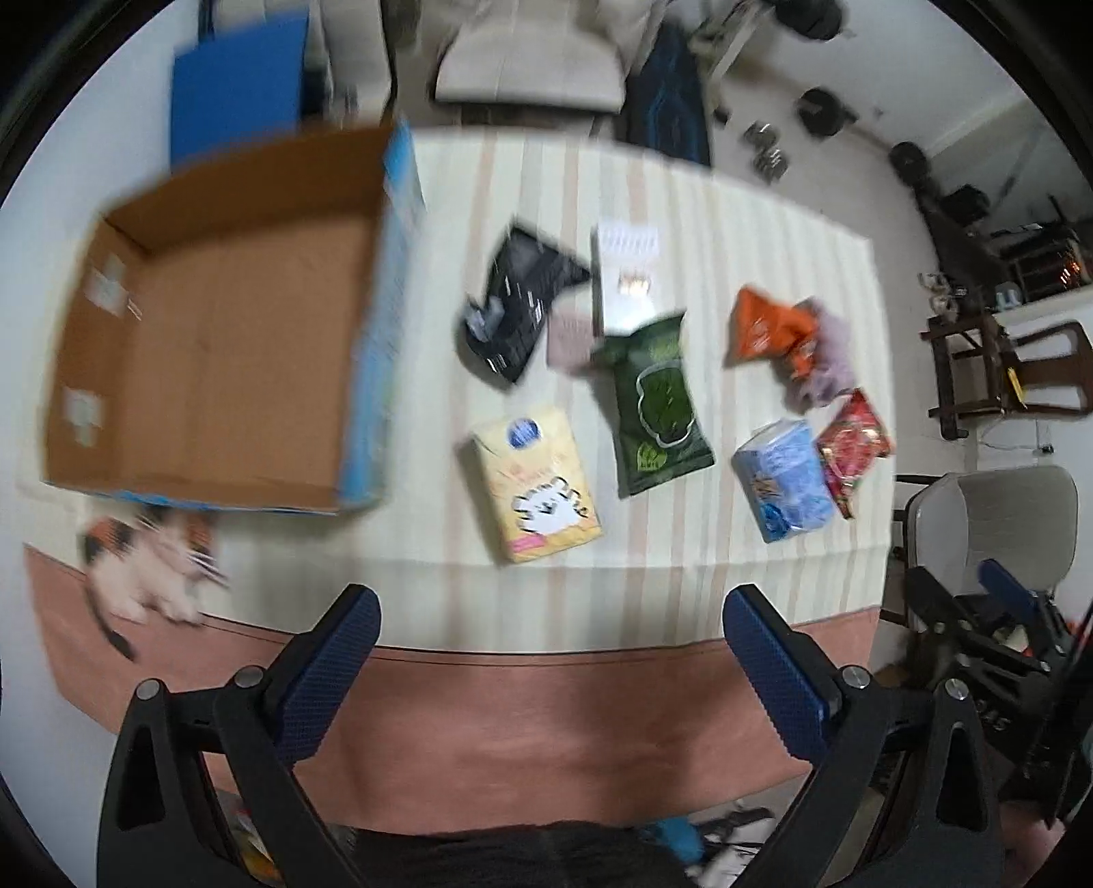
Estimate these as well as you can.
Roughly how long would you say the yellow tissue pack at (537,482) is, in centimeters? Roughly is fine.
roughly 9 cm
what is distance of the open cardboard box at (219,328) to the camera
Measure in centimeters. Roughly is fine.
roughly 26 cm
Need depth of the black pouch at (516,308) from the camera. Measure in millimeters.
roughly 284 mm
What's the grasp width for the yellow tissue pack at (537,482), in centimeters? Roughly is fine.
roughly 6 cm
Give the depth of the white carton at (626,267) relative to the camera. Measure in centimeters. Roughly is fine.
roughly 32 cm
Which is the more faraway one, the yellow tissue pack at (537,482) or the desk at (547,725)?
the desk
